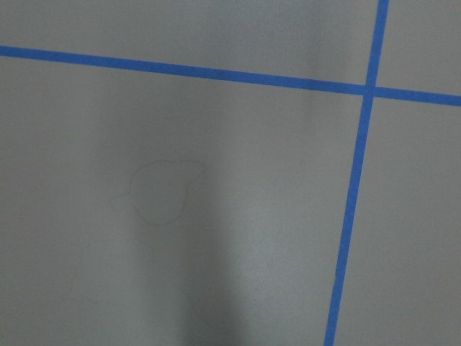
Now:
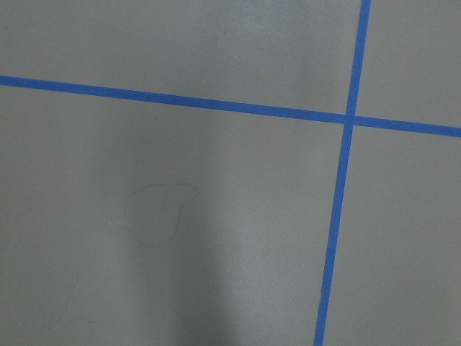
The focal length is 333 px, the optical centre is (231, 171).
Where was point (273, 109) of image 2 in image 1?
[286, 79]
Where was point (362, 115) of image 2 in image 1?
[384, 86]
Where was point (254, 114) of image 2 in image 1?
[266, 85]
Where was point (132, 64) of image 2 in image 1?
[135, 31]
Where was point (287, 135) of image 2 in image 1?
[301, 108]
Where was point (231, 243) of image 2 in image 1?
[241, 222]
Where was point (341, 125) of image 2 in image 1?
[360, 97]
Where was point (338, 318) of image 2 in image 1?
[352, 301]
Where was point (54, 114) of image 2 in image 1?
[54, 87]
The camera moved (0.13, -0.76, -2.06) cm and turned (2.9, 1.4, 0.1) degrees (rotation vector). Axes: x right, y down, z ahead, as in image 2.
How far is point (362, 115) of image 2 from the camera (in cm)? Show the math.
Same point in image 1: (384, 86)
Lens distortion: small
Without the rotation = (384, 86) rotated by (-2.9, -1.4, -0.1) degrees = (372, 104)
Disparity in y = 104 - 115 = -11 px
Pixels from centre = 104 - 171 = -67 px
Depth = (focal length * move down - pixels from centre * move ahead) / disparity = (333 * (-0.76) - (-67) * (-2.06)) / (-11) = (-253.08 - 138.02) / (-11) = -391.1 / (-11) = 35.6 cm
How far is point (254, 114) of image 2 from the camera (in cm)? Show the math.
Same point in image 1: (266, 85)
Lens distortion: small
Without the rotation = (266, 85) rotated by (-2.9, -1.4, -0.1) degrees = (257, 103)
Disparity in y = 103 - 114 = -11 px
Pixels from centre = 103 - 171 = -68 px
Depth = (focal length * move down - pixels from centre * move ahead) / disparity = (333 * (-0.76) - (-68) * (-2.06)) / (-11) = (-253.08 - 140.08) / (-11) = -393.16 / (-11) = 35.7 cm
